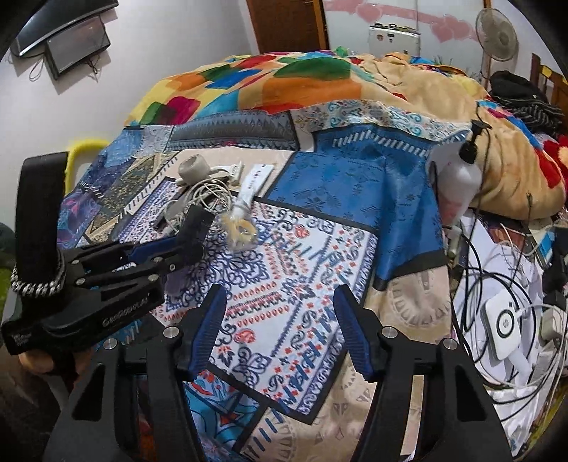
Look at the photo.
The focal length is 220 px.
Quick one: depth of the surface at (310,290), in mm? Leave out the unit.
176
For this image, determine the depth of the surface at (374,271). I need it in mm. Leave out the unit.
178
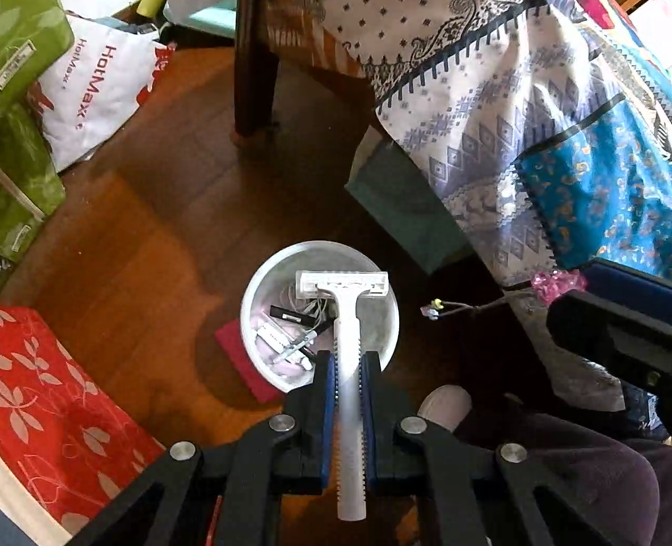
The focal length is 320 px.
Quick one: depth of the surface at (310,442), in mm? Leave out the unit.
74
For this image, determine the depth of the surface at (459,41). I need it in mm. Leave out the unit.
167
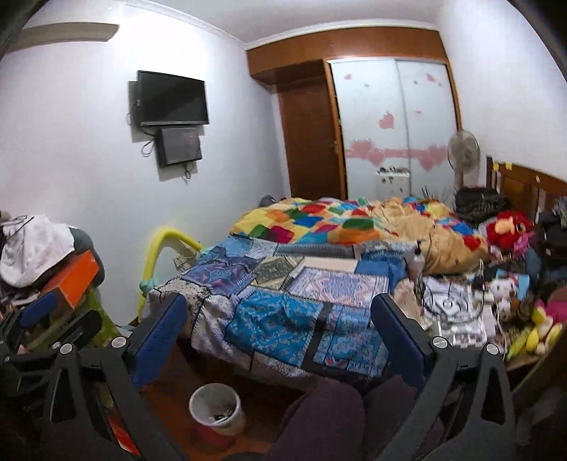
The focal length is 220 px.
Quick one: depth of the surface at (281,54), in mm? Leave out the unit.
2073
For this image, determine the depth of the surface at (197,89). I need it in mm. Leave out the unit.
1479
